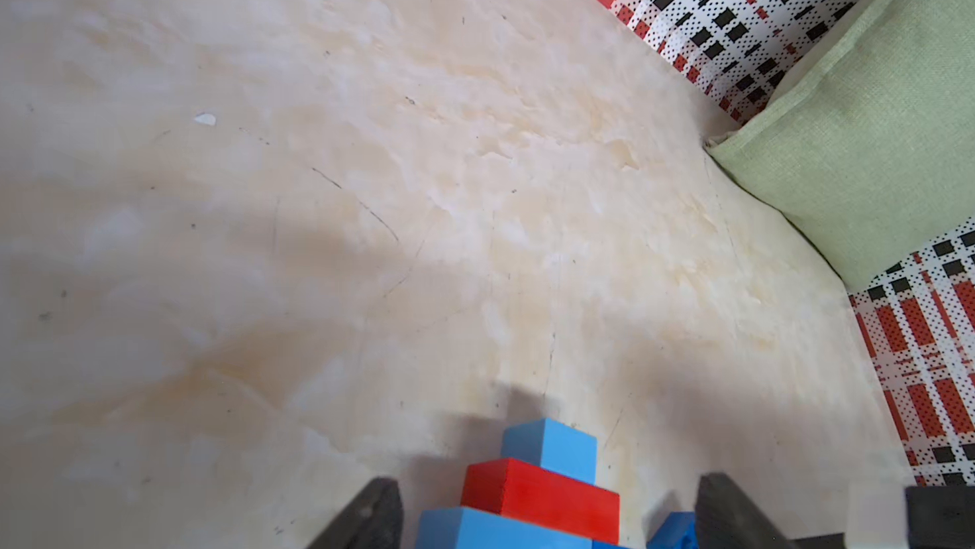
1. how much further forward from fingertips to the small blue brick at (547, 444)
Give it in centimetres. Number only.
7.2
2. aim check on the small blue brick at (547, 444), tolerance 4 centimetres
nope
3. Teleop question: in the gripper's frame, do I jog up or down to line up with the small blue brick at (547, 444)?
down
